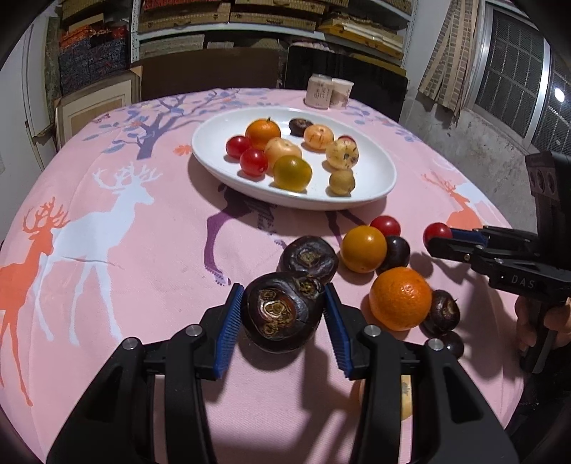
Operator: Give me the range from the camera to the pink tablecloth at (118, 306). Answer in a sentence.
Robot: The estimated depth of the pink tablecloth at (118, 306) from the camera is 117 millimetres.
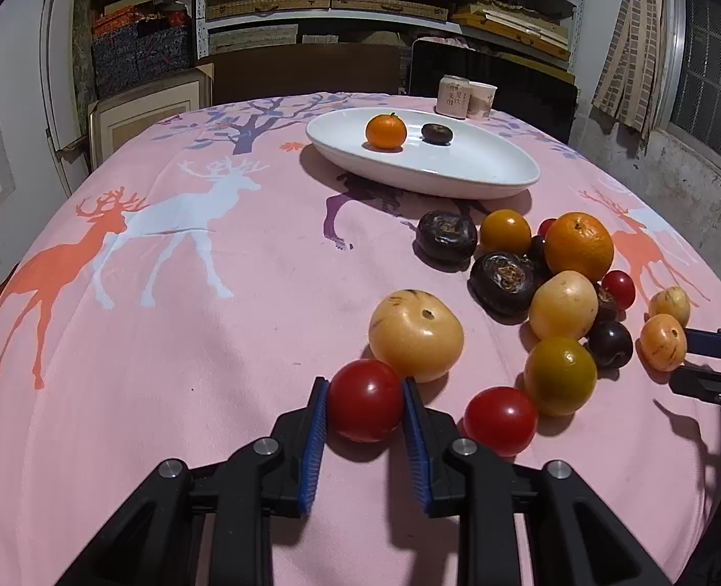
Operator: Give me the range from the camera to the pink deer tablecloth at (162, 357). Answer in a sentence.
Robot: The estimated depth of the pink deer tablecloth at (162, 357) from the camera is 131 millimetres.
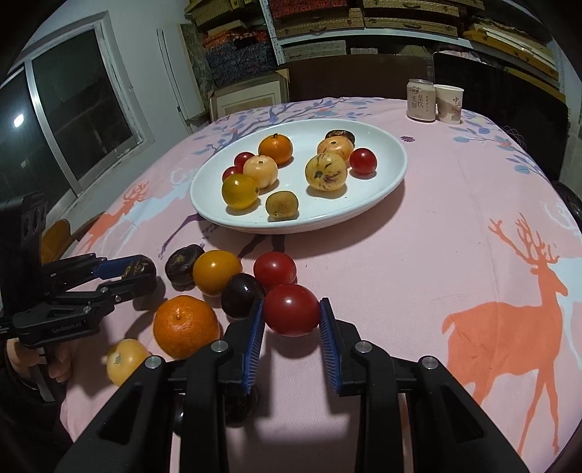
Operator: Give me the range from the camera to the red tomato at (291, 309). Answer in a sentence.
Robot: The estimated depth of the red tomato at (291, 309) from the camera is 108 millimetres.
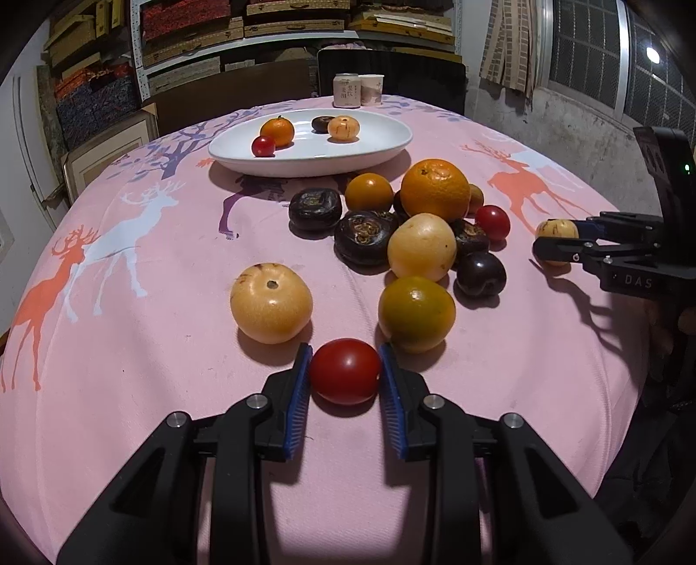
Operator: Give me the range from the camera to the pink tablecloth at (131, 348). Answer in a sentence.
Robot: The estimated depth of the pink tablecloth at (131, 348) from the camera is 121 millimetres.
